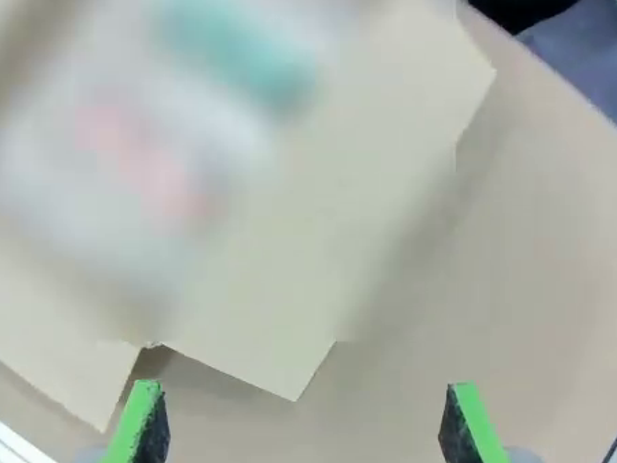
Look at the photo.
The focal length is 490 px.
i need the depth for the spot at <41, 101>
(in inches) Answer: 15.9 inches
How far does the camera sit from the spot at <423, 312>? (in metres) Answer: 0.435 metres
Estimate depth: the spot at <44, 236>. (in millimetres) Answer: 395 millimetres
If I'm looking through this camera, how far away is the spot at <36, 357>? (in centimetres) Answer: 34.0 centimetres
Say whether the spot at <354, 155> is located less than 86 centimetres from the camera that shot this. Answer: Yes
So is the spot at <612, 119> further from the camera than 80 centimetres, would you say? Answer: Yes
